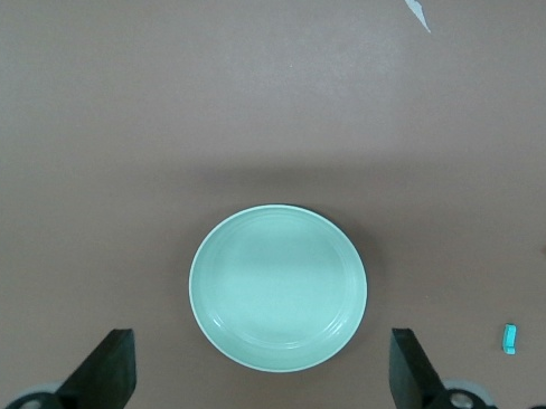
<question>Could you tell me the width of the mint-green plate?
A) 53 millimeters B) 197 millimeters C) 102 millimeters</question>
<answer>B</answer>
